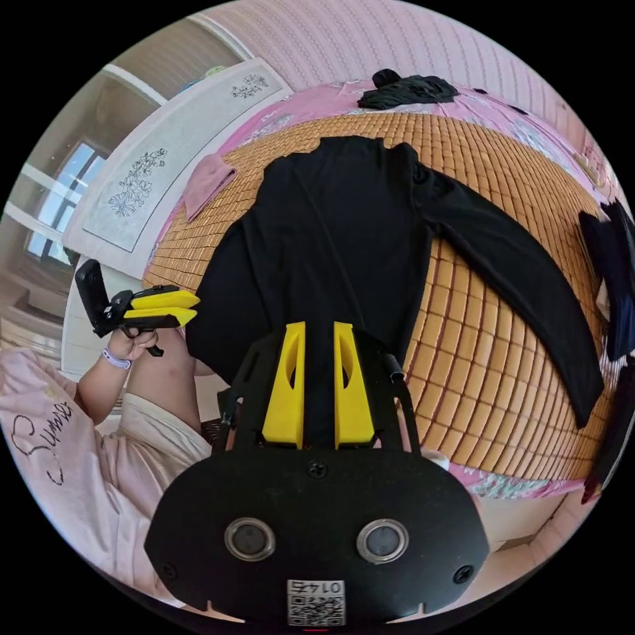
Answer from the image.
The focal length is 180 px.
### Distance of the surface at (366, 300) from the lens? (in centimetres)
Looks like 21.9 cm.

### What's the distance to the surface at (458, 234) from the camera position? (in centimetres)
Its depth is about 19.0 cm.

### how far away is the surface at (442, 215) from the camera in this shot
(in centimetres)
The depth is 20.7 cm.

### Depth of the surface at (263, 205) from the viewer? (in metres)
I'd say 0.338 m.

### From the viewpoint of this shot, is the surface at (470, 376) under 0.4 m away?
yep

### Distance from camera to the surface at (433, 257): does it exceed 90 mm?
yep

